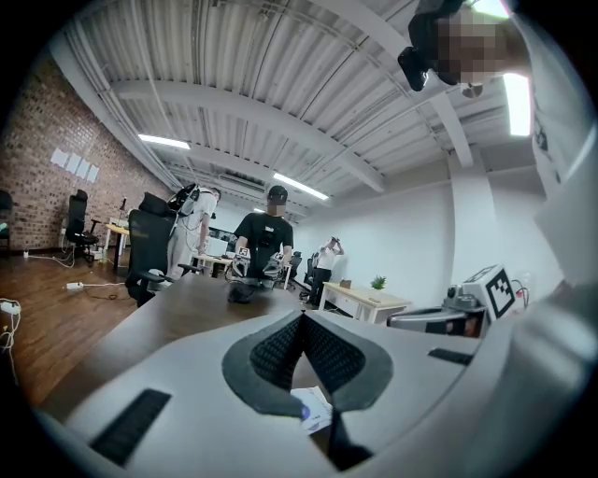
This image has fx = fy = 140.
Measured from the camera, the point at <199, 169> is 355 cm away.
Measured from the camera, the point at <357, 118> is 147 cm away.
Of the point at <408, 139> and the point at <245, 139>, the one in front from the camera's view is the point at <408, 139>.
From the lens, the point at <192, 323> is about 37 cm away.
The 3D distance between the point at <357, 118> and the point at <245, 139> comes to 204 cm.
